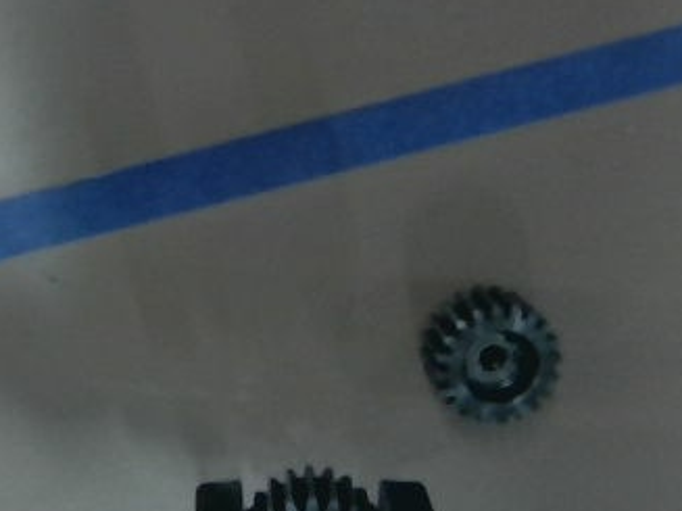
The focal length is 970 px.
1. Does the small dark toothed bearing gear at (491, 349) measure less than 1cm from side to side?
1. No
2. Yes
1. No
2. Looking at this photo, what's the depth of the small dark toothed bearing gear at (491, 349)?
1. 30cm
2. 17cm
2. 17cm
